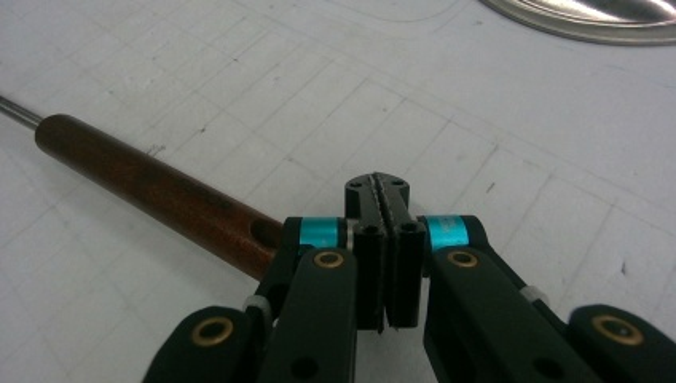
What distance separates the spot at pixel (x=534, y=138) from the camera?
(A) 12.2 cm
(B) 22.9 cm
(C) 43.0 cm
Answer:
A
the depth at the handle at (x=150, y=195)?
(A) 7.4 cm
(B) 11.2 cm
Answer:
B
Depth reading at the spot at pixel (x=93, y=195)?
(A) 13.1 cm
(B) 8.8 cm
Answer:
A
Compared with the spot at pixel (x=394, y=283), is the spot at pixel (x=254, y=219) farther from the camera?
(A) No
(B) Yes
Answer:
B
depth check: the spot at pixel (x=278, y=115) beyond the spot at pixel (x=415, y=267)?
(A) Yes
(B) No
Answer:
A
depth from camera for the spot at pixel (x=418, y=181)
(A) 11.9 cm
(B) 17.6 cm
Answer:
A
